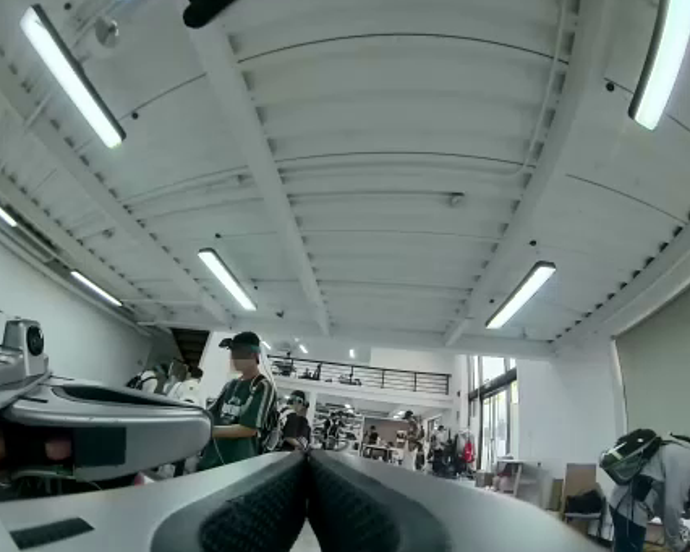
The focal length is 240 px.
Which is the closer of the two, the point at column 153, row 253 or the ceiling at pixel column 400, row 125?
the ceiling at pixel column 400, row 125

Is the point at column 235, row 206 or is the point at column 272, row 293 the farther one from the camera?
the point at column 272, row 293

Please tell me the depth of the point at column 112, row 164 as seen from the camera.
around 182 centimeters

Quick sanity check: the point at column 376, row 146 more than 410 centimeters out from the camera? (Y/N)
N

